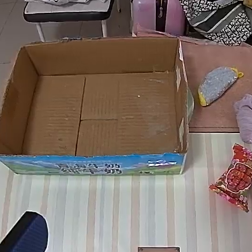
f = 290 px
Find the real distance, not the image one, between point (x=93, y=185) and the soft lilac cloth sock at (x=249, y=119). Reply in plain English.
The vector from point (x=93, y=185) to the soft lilac cloth sock at (x=249, y=119) has a length of 34.0 centimetres.
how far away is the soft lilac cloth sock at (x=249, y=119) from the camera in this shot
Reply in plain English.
From the lens, the soft lilac cloth sock at (x=249, y=119) is about 55.1 centimetres away.
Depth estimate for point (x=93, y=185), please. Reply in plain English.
The camera sees point (x=93, y=185) at a depth of 55.6 centimetres.
